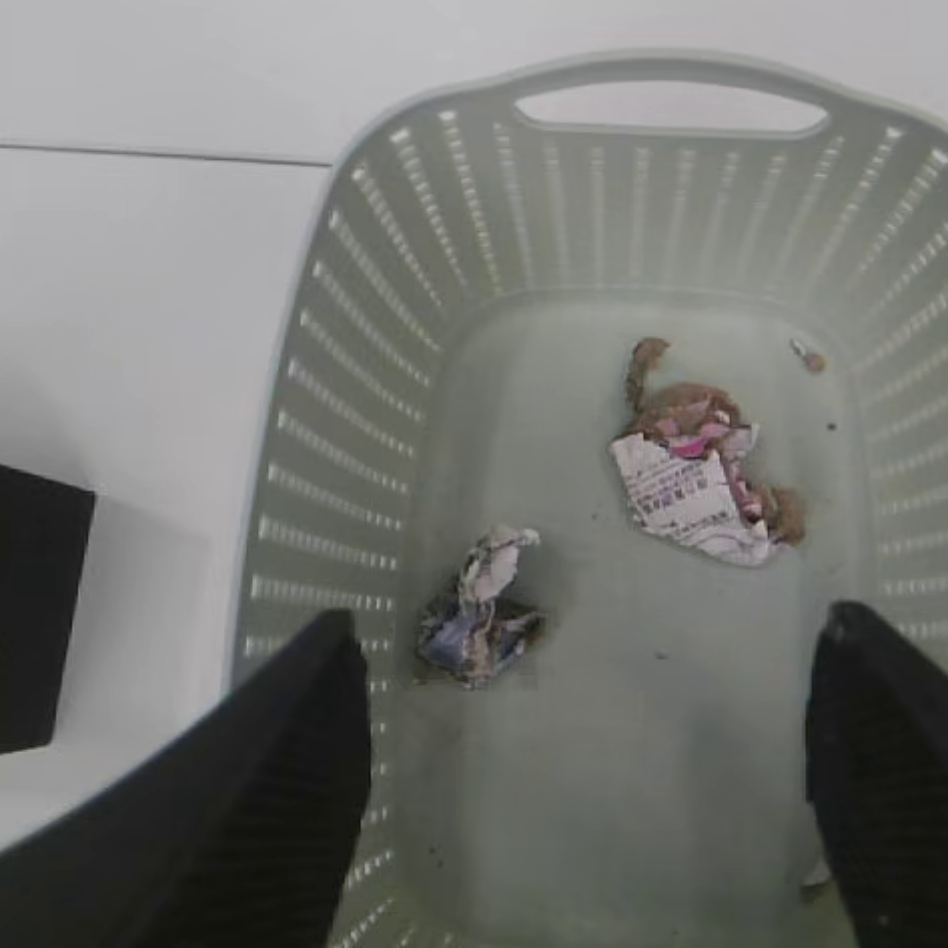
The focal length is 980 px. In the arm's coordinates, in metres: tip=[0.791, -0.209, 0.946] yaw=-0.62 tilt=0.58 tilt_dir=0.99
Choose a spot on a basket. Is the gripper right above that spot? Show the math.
Basket: pixel (610, 796)
Going straight down, the gripper lands at: (587, 603)
Offset right in the image ≈ 0.006 m
Offset up in the image ≈ -0.051 m
Image right, in the arm's axes = (cos(yaw), sin(yaw)) = (cos(-0.62), sin(-0.62)) = (0.814, -0.581)
Image up, in the arm's axes = (-sin(yaw), cos(yaw)) = (0.581, 0.814)
Move = offset right × image right + offset up × image up = 0.006 × (0.814, -0.581) + (-0.051) × (0.581, 0.814) = (-0.025, -0.045) m
New position = tip + move = (0.791, -0.209) + (-0.025, -0.045) = (0.766, -0.254) m
Length of the move = √((-0.025)² + (-0.045)²) = 0.051 m
Lined up (within 0.02 m)? 0.051 ≥ 0.02, so no
